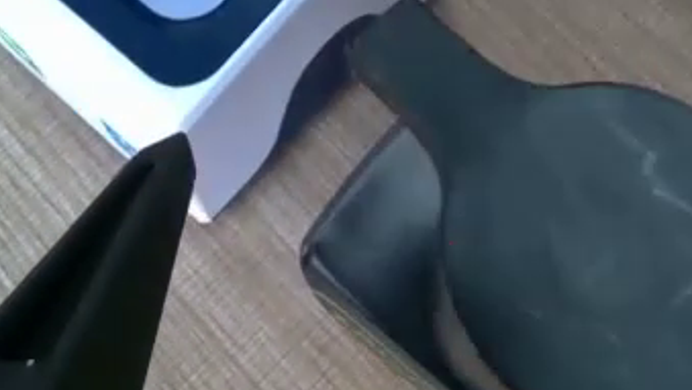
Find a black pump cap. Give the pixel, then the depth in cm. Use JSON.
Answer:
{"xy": [615, 280], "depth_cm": 5.7}

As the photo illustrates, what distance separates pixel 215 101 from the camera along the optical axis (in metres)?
0.147

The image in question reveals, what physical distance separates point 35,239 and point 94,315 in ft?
0.407

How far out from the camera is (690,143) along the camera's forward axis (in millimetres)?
59

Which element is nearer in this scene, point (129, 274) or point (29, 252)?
point (129, 274)

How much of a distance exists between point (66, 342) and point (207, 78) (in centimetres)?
7.9

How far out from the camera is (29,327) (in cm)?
8.3

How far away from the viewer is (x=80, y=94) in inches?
6.45

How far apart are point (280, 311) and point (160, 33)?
0.080m

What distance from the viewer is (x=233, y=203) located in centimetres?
19.2

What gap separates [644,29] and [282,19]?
4.62 inches

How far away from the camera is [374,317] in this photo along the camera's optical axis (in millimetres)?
87

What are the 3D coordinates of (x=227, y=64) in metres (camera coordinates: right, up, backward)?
(-0.025, 0.028, -0.146)

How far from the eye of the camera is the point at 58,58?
0.153 meters

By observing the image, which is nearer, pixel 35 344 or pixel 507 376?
pixel 507 376

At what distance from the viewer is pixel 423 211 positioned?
8.9cm

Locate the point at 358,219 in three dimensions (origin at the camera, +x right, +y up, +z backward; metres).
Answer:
(0.002, -0.003, -0.090)

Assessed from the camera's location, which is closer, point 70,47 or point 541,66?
point 70,47
